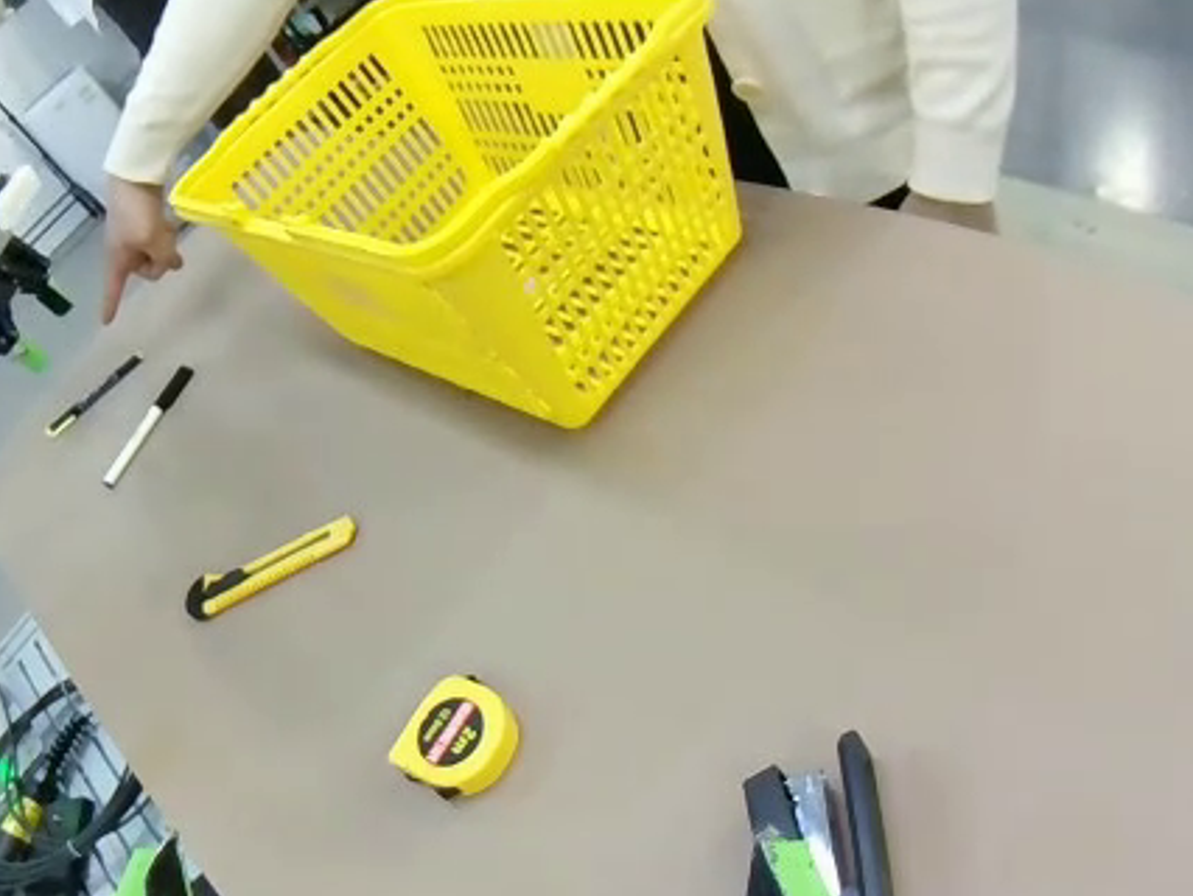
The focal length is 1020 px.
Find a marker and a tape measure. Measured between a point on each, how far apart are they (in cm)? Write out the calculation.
Marker: at (180, 382), depth ≈ 92.6 cm
Tape measure: at (460, 740), depth ≈ 51.6 cm
Difference in the image plane ≈ 36.5 cm
Depth difference = 92.6 - 51.6 = 41.0 cm
Distance = √(difference in the image plane² + depth difference²) = √(36.5² + 41.0²) = 54.9 cm
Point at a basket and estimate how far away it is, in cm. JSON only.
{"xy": [558, 166], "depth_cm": 48.4}
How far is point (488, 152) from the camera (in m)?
0.80
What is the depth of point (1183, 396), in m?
0.42
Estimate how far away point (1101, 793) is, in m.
0.36
